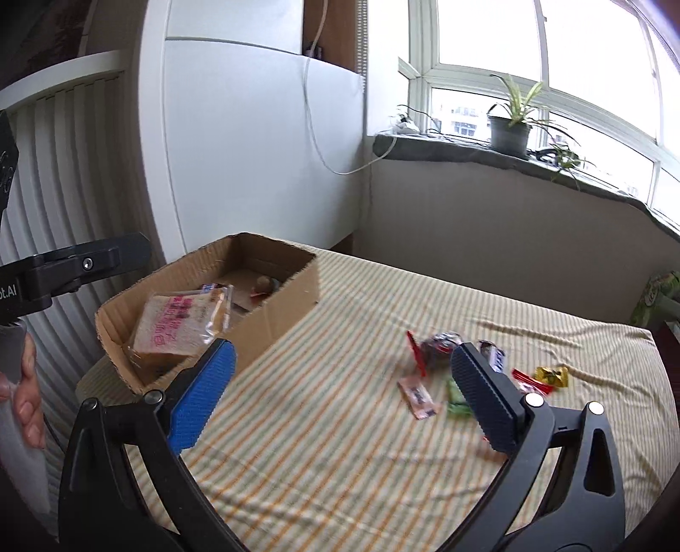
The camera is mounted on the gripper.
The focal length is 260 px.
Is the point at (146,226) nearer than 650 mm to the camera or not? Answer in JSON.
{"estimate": true}
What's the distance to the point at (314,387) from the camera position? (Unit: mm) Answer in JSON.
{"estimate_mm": 226}
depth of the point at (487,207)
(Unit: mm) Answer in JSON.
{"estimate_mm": 644}
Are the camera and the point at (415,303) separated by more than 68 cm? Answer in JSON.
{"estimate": false}
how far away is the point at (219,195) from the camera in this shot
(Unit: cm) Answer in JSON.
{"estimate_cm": 38.1}
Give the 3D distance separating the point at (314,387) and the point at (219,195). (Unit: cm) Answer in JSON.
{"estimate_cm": 32.6}
